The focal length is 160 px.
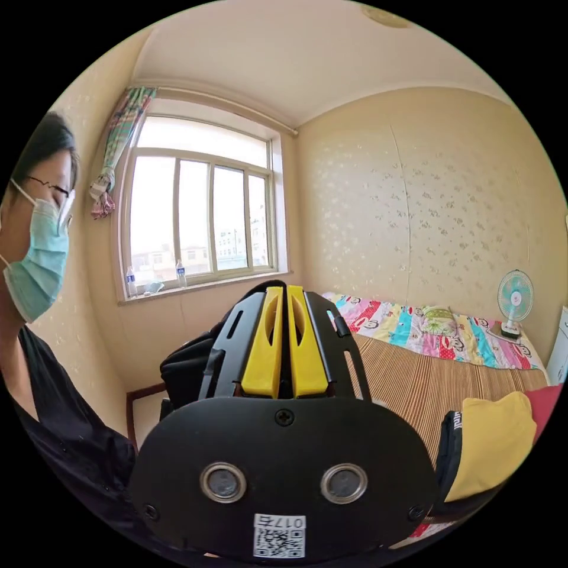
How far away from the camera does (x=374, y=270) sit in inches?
61.15

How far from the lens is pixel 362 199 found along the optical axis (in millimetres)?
1466

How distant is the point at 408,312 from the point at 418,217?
875mm

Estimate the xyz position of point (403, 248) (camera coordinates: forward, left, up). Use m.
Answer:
(1.291, -1.129, 0.389)

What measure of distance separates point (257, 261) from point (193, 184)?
1162mm

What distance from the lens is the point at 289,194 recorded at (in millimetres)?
1935

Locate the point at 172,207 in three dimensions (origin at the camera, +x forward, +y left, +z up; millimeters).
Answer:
(1226, 1052, 775)

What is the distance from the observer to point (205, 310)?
1.41m

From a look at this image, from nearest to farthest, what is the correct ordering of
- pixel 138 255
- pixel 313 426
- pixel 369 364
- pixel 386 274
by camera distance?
pixel 313 426, pixel 369 364, pixel 138 255, pixel 386 274

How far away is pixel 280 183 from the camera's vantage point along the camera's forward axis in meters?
1.86

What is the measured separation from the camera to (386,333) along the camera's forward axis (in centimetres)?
98.1

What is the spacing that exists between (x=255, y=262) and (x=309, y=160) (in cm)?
156.0

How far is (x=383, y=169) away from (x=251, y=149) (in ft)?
5.27

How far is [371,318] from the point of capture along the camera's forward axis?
1238 millimetres

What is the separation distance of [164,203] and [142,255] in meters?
0.52

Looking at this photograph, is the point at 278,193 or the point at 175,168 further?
the point at 278,193

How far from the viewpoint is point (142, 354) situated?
3.515 ft

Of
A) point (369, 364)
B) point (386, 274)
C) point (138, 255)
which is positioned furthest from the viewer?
point (386, 274)

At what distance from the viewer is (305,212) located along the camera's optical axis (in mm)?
2032

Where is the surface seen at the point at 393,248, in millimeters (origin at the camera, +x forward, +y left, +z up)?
(1363, -1060, 405)

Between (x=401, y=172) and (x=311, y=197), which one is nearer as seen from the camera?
(x=401, y=172)

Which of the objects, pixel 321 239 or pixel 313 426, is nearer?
pixel 313 426

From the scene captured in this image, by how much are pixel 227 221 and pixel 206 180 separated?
51.8 cm
